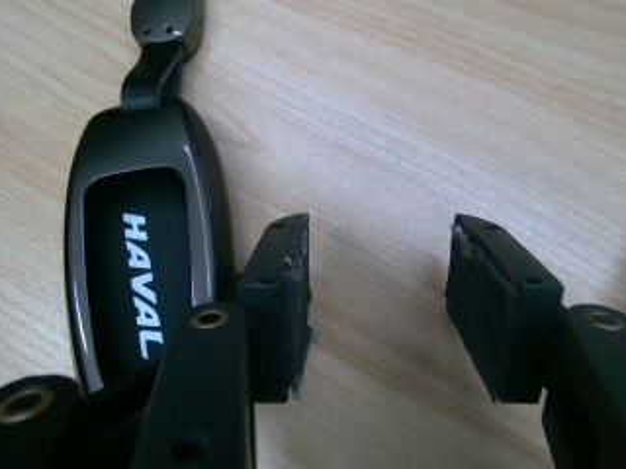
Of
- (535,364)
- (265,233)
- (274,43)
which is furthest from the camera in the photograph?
(274,43)

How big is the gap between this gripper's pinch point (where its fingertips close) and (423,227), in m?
0.016

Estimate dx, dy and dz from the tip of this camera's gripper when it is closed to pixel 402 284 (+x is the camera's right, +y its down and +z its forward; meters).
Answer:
(0.006, 0.007, 0.000)

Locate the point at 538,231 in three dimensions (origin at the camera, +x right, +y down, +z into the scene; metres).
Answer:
(0.062, -0.001, 0.112)

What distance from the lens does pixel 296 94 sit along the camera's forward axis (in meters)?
0.132

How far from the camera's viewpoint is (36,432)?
0.170 feet

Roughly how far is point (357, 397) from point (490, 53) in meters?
0.110

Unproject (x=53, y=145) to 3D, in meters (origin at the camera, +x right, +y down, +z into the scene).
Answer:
(-0.079, -0.027, 0.135)

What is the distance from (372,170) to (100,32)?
10.3 centimetres

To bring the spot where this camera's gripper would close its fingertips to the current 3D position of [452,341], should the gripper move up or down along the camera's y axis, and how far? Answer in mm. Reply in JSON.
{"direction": "down", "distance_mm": 21}

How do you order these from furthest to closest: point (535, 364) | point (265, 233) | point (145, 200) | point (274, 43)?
1. point (274, 43)
2. point (145, 200)
3. point (265, 233)
4. point (535, 364)

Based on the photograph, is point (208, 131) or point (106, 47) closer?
point (208, 131)

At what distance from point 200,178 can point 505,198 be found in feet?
0.270

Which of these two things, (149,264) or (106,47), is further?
(106,47)

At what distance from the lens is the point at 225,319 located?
6.9cm

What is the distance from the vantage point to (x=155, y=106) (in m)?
0.117

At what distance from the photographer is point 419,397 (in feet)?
0.339

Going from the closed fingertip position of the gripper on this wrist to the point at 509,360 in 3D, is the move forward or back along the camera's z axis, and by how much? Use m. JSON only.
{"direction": "back", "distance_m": 0.042}

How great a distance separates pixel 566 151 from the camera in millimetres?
118

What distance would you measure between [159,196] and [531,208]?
9.9 cm

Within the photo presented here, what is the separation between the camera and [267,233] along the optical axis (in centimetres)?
8.9

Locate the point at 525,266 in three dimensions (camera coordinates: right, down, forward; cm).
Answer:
(3.7, 0.6, 7.1)

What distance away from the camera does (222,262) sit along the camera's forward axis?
0.347 feet

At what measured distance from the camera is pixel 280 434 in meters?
0.104

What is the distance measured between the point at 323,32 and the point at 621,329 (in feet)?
0.391

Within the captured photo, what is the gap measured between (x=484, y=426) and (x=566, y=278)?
0.044 m

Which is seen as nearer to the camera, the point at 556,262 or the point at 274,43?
the point at 556,262
